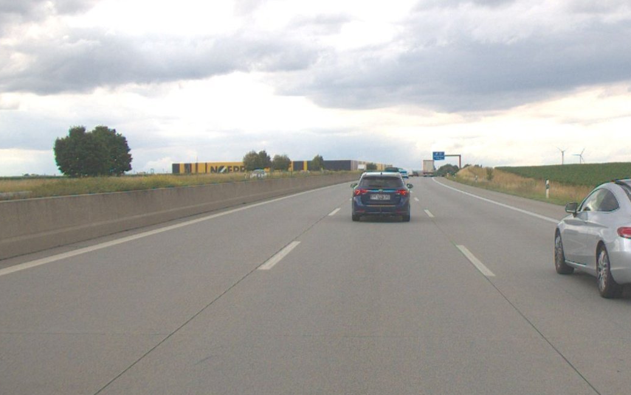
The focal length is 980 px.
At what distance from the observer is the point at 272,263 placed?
16.3 meters

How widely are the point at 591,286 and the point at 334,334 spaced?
5214mm

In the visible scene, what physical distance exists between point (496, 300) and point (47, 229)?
33.7 feet

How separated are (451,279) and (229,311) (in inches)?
166

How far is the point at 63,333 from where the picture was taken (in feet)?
30.8

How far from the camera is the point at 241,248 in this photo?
19240 millimetres

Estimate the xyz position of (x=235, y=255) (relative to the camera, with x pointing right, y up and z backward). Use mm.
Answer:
(-1397, -975, -17515)

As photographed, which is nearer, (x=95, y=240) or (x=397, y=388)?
(x=397, y=388)

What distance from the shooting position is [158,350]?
28.1 ft

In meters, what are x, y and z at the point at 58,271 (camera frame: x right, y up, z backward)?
(-3.74, -1.03, -14.81)

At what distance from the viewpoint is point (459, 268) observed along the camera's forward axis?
50.9ft

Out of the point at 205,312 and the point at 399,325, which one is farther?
the point at 205,312

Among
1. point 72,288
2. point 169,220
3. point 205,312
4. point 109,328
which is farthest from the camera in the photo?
point 169,220

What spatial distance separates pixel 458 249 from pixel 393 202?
830cm

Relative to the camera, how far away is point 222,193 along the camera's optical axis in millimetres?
38961

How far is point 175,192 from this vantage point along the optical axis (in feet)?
100

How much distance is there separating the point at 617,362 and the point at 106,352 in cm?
423

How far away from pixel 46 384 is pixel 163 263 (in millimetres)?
8920

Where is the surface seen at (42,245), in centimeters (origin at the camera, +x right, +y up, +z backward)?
(-498, -83, -1856)

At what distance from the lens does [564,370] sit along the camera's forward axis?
7488mm

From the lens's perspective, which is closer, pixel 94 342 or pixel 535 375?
pixel 535 375

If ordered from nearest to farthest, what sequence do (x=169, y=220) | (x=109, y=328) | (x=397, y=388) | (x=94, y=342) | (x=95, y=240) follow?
(x=397, y=388) → (x=94, y=342) → (x=109, y=328) → (x=95, y=240) → (x=169, y=220)

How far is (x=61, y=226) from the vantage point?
19.9m
